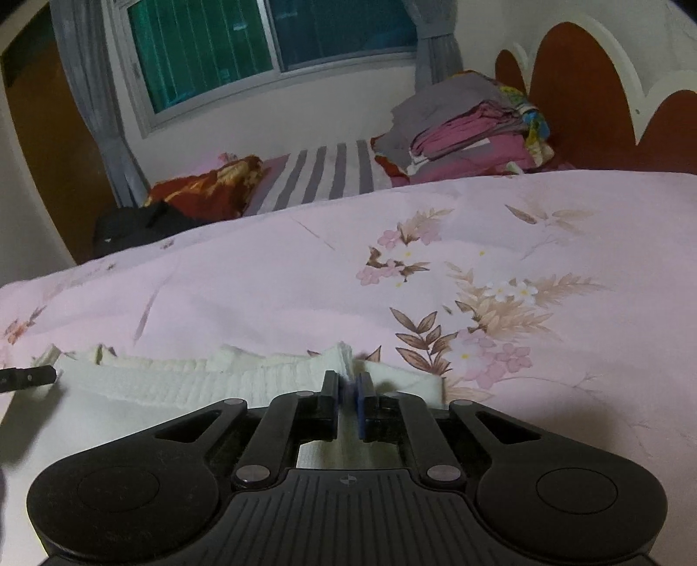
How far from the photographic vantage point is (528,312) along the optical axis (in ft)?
0.631

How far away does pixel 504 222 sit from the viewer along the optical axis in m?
0.271

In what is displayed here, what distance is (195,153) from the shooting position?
1.608 meters

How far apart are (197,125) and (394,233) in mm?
1782

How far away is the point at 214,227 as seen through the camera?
38.5 centimetres

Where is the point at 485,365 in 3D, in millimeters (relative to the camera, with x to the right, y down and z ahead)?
(81, 38, 173)

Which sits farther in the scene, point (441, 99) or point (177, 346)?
point (441, 99)

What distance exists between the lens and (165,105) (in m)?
1.441

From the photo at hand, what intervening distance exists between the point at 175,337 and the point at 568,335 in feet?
0.963

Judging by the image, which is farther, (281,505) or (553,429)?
(553,429)

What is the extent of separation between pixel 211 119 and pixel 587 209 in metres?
1.847

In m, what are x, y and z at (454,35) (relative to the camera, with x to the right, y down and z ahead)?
(0.549, -1.340, 1.157)

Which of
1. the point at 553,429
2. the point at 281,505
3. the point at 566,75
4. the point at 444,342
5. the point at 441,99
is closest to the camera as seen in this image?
the point at 281,505

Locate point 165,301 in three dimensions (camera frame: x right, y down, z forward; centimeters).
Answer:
(-17.5, 0.1, 28.0)

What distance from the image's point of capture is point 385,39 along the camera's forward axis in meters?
1.276

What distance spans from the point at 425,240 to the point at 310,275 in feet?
0.341

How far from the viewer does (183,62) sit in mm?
1297

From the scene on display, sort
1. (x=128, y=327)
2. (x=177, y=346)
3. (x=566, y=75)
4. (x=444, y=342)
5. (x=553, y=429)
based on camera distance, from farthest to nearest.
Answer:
(x=566, y=75) > (x=128, y=327) > (x=177, y=346) > (x=444, y=342) > (x=553, y=429)

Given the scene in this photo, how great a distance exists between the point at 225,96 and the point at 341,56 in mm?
672

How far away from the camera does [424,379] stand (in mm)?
170

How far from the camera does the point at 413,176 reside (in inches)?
40.63

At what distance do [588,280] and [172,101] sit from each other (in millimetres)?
2078

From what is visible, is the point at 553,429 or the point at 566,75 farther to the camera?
the point at 566,75
